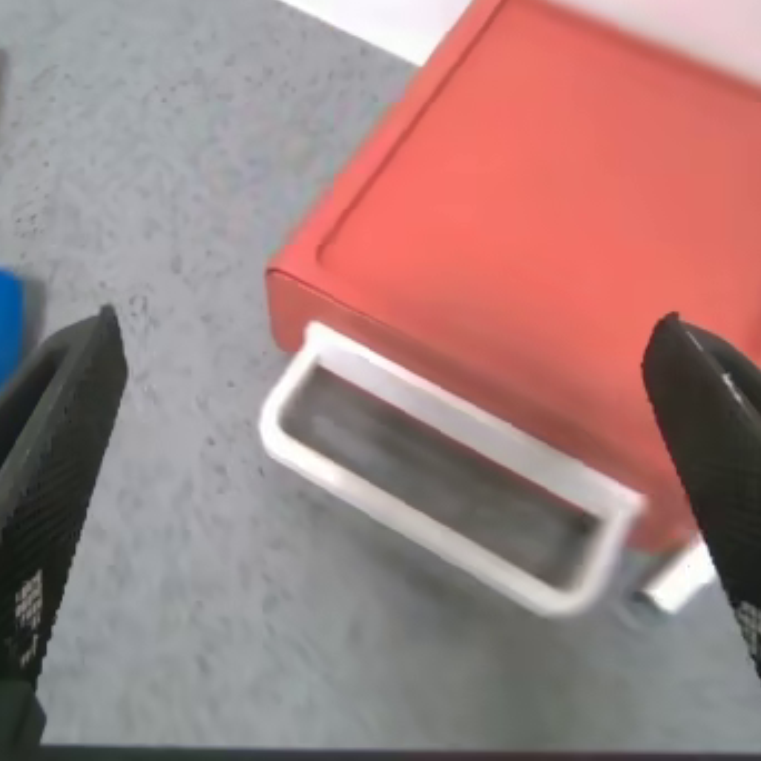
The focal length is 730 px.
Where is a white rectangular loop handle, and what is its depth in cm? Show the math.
Location: (330, 350)
Opposite edges: (278, 381), (612, 568)
Apparent size = sqrt((612 - 278)^2 + (568 - 381)^2) = 383 px
True size: about 15.0 cm
Depth = focal length * true size / apparent size = 730 * 15.0 / 383 = 28.6 cm
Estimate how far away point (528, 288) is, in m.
0.292
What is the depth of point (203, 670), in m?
0.296
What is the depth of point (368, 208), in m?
0.308
